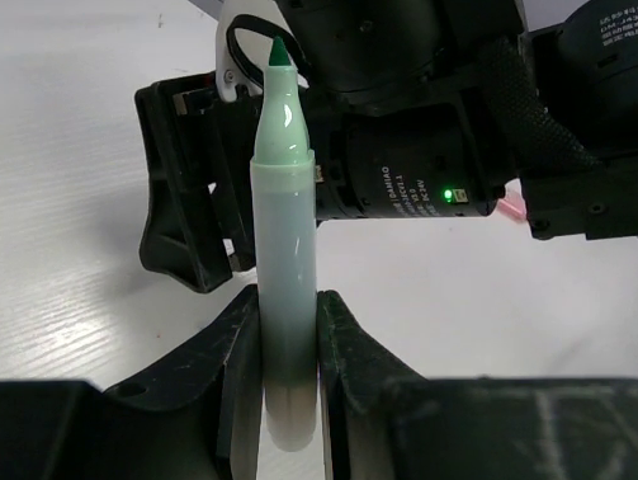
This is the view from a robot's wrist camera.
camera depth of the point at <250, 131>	22 centimeters
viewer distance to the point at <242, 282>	34 centimeters
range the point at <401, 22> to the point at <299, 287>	8 centimeters
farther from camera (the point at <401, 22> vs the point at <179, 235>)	the point at <179, 235>
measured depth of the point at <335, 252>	39 centimeters
